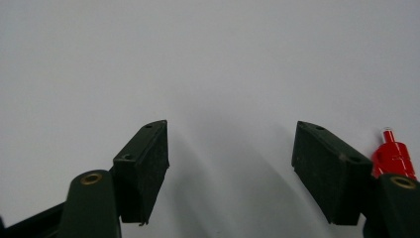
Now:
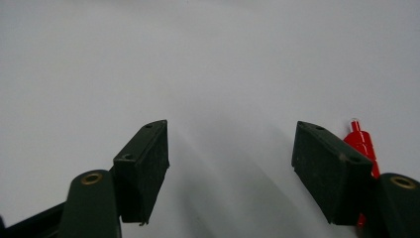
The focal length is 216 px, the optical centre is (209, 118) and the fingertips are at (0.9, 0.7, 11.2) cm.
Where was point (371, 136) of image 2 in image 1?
[408, 148]
